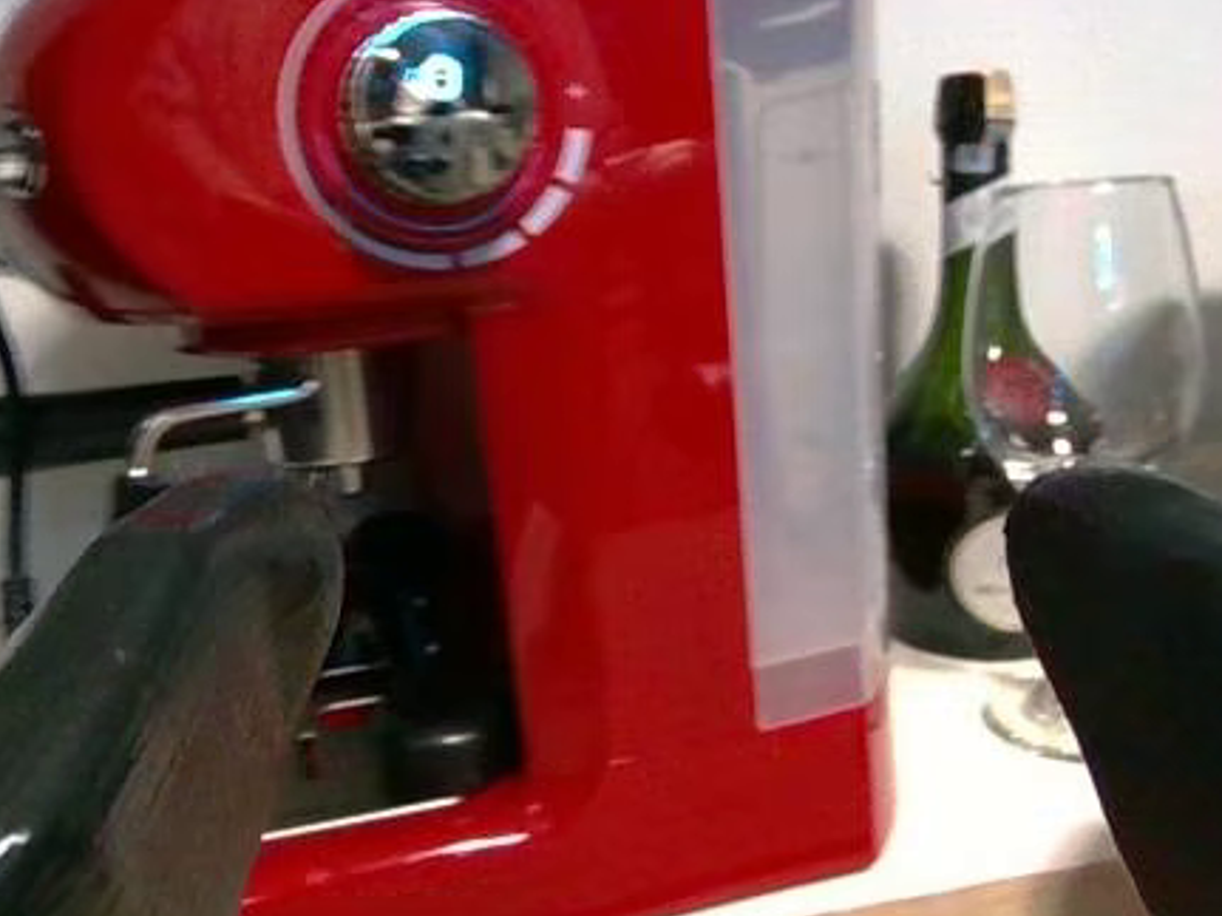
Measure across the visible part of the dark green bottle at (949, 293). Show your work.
Real size ~ 23.3 cm
Opposite edges: (943, 79), (961, 657)
Size in the image = sqrt((961 - 943)**2 + (657 - 79)**2) = 578 px
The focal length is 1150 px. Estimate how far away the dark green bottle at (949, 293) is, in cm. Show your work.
Depth = focal length * real size / size in the image = 1150 * 23.3 / 578 = 46.4 cm
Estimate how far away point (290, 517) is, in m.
0.087
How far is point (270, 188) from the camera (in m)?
0.263
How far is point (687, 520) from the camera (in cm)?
30.2
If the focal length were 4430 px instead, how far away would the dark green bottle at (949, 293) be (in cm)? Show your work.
Depth = focal length * real size / size in the image = 4430 * 23.3 / 578 = 178.6 cm
